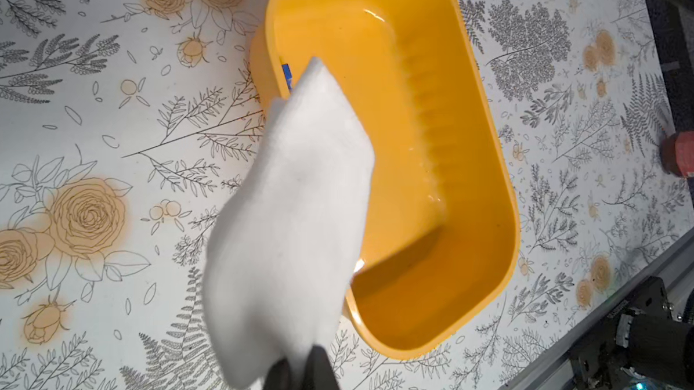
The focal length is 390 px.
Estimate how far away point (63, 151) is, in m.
0.23
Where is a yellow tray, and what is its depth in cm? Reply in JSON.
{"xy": [364, 9], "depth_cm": 33.1}
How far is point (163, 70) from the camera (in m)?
0.26
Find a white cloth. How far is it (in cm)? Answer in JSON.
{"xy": [313, 125], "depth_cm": 11.3}
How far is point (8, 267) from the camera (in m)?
0.21
